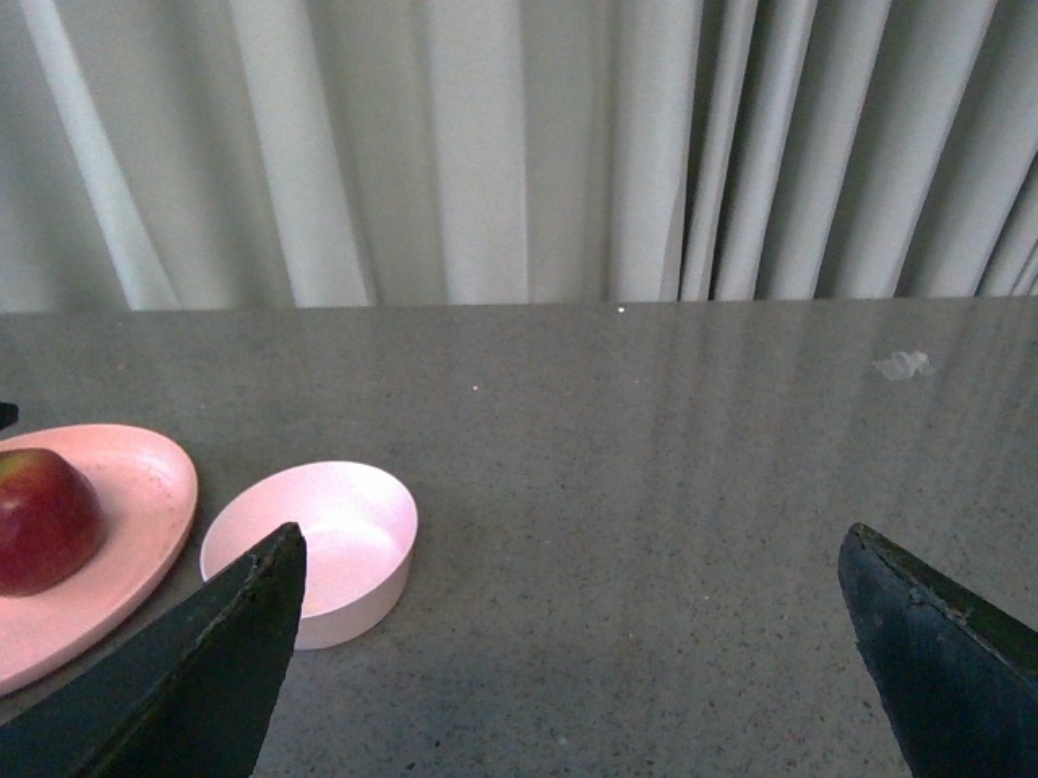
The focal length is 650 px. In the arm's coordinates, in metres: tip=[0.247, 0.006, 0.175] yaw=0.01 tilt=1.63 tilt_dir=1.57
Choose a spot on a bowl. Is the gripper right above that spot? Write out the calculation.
Bowl: at (354, 514)
Spot straight below the gripper: below the image
Offset right in the image ≈ -0.121 m
Offset up in the image ≈ 0.263 m
Image right, in the arm's axes = (cos(yaw), sin(yaw)) = (cos(0.01), sin(0.01)) = (1.000, 0.010)
Image up, in the arm's axes = (-sin(yaw), cos(yaw)) = (-0.010, 1.000)
Move = offset right · image right + offset up · image up = -0.121 · (1.000, 0.010) + 0.263 · (-0.010, 1.000) = (-0.124, 0.262) m
New position = tip + move = (0.247, 0.006) + (-0.124, 0.262) = (0.123, 0.268) m
Length of the move = √((-0.124)² + 0.262²) = 0.290 m
Lined up (within 0.02 m)? 0.290 ≥ 0.02, so no
